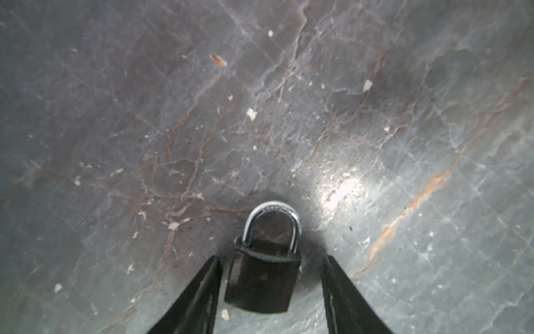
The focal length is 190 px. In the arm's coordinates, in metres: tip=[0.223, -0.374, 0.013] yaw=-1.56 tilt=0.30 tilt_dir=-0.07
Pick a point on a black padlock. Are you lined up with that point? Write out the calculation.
Black padlock: at (261, 280)
Where the gripper would land: (268, 268)
Offset right in the image: about -0.004 m
Offset up in the image: about 0.002 m
Image right, in the arm's axes = (cos(yaw), sin(yaw)) = (cos(-1.56), sin(-1.56)) = (0.011, -1.000)
Image up, in the arm's axes = (-sin(yaw), cos(yaw)) = (1.000, 0.011)
Move = offset right * image right + offset up * image up = -0.004 * (0.011, -1.000) + 0.002 * (1.000, 0.011) = (0.002, 0.004) m
New position = tip + move = (0.223, -0.374) + (0.002, 0.004) = (0.225, -0.370) m
Distance to move = sqrt(0.002^2 + 0.004^2) = 0.004 m
Lined up (within 0.02 m)? 0.004 < 0.02, so yes
